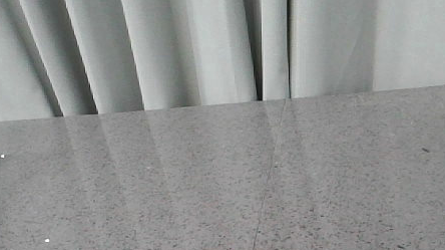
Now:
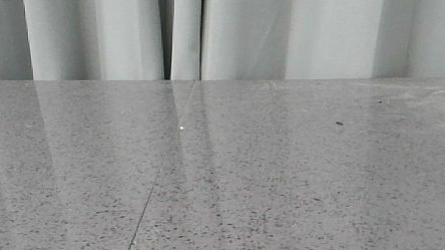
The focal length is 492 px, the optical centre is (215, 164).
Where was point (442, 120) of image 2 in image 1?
out of view
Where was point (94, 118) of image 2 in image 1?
[200, 154]
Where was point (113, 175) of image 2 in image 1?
[222, 219]
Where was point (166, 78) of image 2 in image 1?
[259, 99]
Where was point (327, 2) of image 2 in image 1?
[412, 15]
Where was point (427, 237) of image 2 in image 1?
out of view
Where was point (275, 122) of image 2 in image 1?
[362, 151]
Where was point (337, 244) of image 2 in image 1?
out of view
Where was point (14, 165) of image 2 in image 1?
[143, 210]
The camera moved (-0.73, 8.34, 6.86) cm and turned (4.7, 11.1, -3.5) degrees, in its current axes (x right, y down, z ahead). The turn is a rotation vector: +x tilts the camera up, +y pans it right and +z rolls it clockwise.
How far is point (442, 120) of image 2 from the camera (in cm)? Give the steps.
Match in image 1: out of view, so can't triangulate
Estimated depth ≈ 51.5 cm
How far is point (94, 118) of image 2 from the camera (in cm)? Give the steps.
Match in image 1: (200, 154)
Lens distortion: small
With the camera's turn undone = (200, 154) rotated by (-4.7, -11.1, 3.5) degrees = (102, 191)
Shift in y = 191 − 118 = 73 px
Pixels from centre = 191 − 164 = 27 px
Depth = (focal length × move down − pixels from centre × move ahead) / shift = (492 × 8.34 − 27 × 6.86) / 73 = (4103.28 − 185.22) / 73 = 3918.06 / 73 = 53.7 cm
